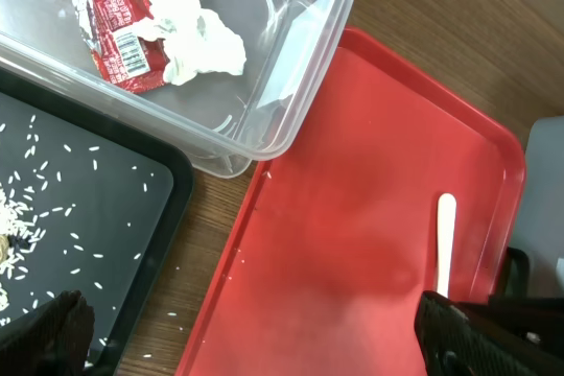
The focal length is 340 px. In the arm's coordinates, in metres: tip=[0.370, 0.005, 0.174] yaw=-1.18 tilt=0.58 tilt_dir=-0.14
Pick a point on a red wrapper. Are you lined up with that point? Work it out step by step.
Red wrapper: pixel (132, 61)
Spot straight below the gripper: (180, 239)
Offset right in the picture ≈ -0.039 m
Offset up in the picture ≈ 0.131 m
Picture right, in the arm's axes = (cos(yaw), sin(yaw)) = (cos(-1.18), sin(-1.18)) = (0.381, -0.925)
Picture up, in the arm's axes = (-sin(yaw), cos(yaw)) = (0.925, 0.381)
Move = offset right * picture right + offset up * picture up = -0.039 * (0.381, -0.925) + 0.131 * (0.925, 0.381) = (0.106, 0.086) m
New position = tip + move = (0.370, 0.005) + (0.106, 0.086) = (0.476, 0.091) m
Length of the move = sqrt(0.106^2 + 0.086^2) = 0.136 m
Lined up (within 0.02 m)? 0.136 >= 0.02, so no
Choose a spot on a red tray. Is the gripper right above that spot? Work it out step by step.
Red tray: pixel (324, 275)
Spot straight below the gripper: (180, 239)
Offset right in the picture ≈ 0.131 m
Offset up in the picture ≈ -0.037 m
Picture right, in the arm's axes = (cos(yaw), sin(yaw)) = (cos(-1.18), sin(-1.18)) = (0.381, -0.925)
Picture up, in the arm's axes = (-sin(yaw), cos(yaw)) = (0.925, 0.381)
Move = offset right * picture right + offset up * picture up = 0.131 * (0.381, -0.925) + (-0.037) * (0.925, 0.381) = (0.016, -0.135) m
New position = tip + move = (0.370, 0.005) + (0.016, -0.135) = (0.386, -0.130) m
Length of the move = sqrt(0.016^2 + (-0.135)^2) = 0.136 m
Lined up (within 0.02 m)? 0.136 >= 0.02, so no
